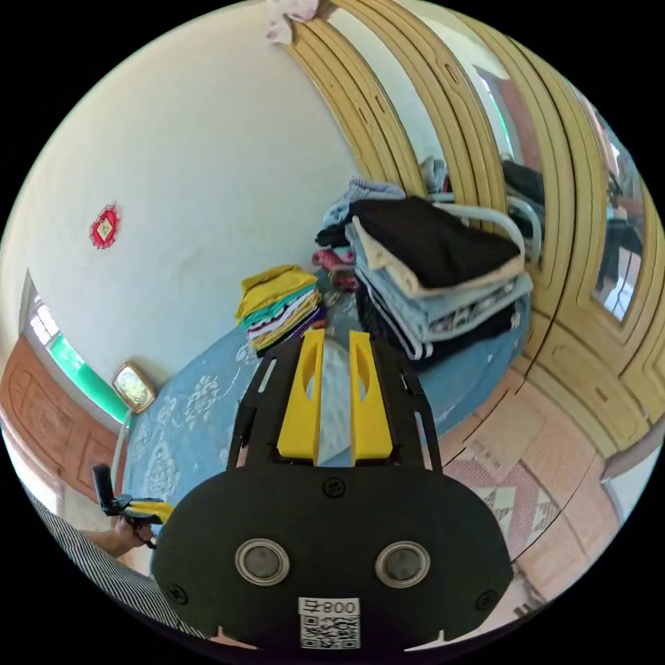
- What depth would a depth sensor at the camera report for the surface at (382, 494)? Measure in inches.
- 1.7 inches.
